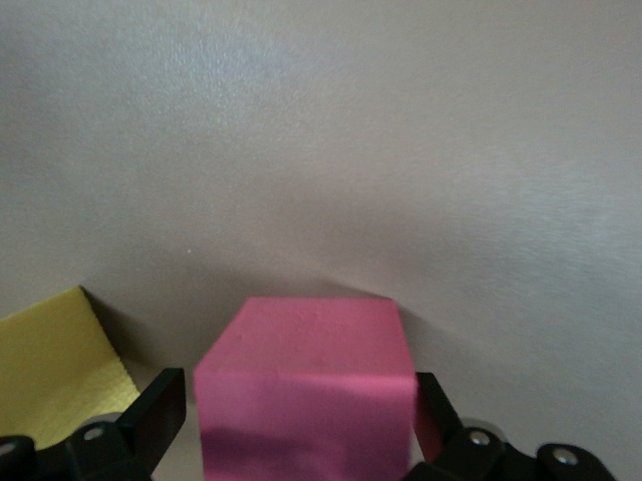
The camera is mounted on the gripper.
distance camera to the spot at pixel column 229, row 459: 4.3 inches
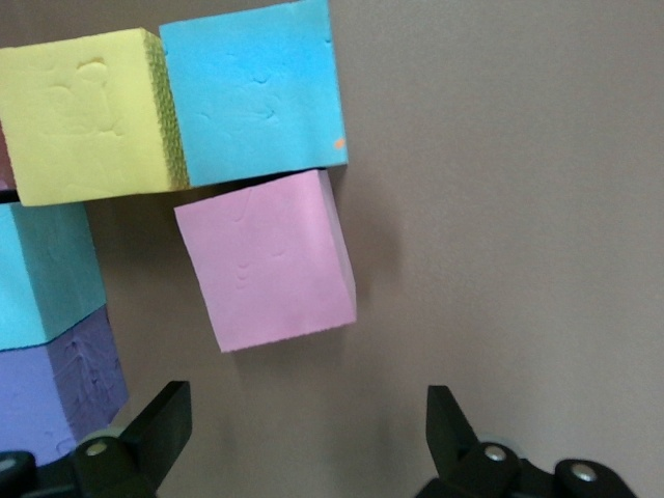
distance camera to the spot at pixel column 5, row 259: 6.4 inches
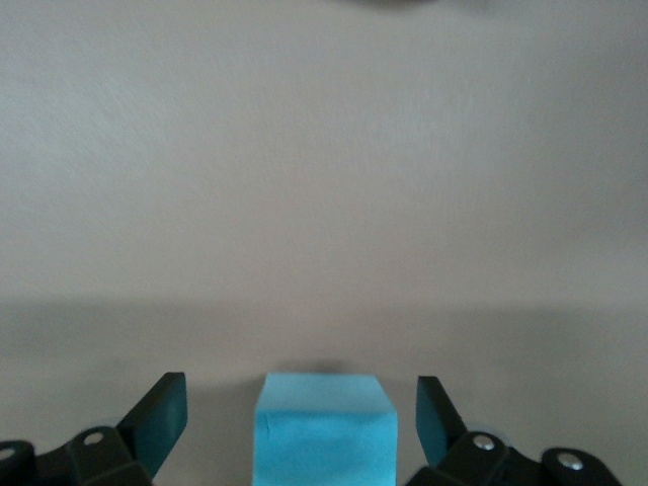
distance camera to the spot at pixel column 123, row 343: 8.4 inches
